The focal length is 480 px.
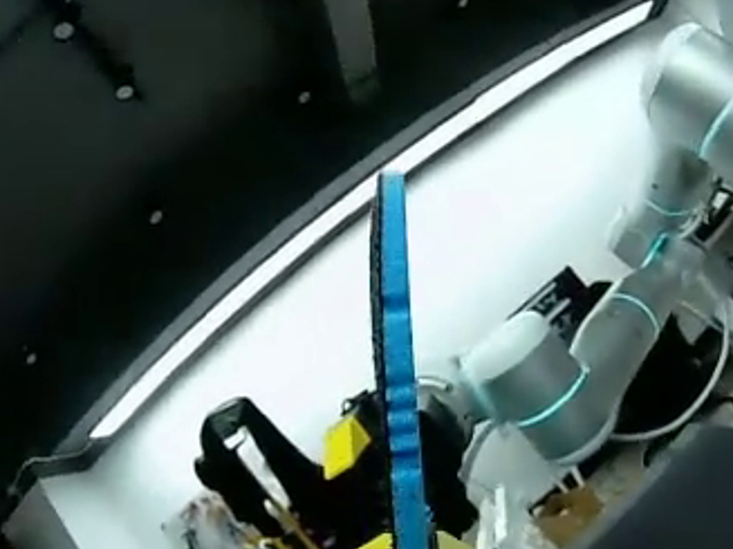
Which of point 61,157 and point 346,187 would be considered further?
point 346,187

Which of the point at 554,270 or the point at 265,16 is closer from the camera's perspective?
the point at 265,16

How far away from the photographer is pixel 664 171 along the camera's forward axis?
1.541ft

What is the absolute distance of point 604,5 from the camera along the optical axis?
3442mm

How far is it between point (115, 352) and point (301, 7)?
8.490 feet

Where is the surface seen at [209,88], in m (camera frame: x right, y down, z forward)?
(-0.944, -1.134, 2.583)

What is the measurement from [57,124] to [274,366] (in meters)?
2.165

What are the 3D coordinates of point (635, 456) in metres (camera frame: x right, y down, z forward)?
(1.725, 1.122, 2.520)

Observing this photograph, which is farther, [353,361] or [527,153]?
[527,153]

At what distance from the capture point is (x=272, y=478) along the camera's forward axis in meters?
2.641

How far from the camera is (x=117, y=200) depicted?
2699mm

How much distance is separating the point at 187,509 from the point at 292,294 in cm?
181.3

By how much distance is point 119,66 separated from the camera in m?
1.910

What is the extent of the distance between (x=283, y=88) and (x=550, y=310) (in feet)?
7.716

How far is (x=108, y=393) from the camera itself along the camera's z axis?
118.20 inches

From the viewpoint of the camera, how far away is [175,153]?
9.187ft

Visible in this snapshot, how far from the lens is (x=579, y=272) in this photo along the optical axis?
3162 mm
